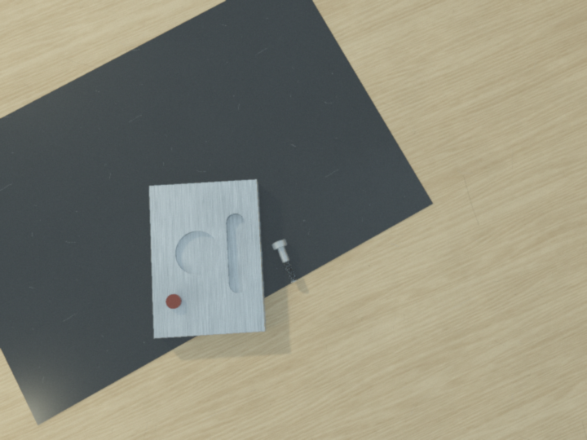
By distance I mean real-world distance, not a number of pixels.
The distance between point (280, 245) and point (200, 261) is 3 inches.
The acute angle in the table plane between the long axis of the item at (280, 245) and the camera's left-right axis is 68 degrees.
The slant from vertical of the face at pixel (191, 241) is 90 degrees.
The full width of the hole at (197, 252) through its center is 2 inches.
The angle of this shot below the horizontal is 83 degrees.
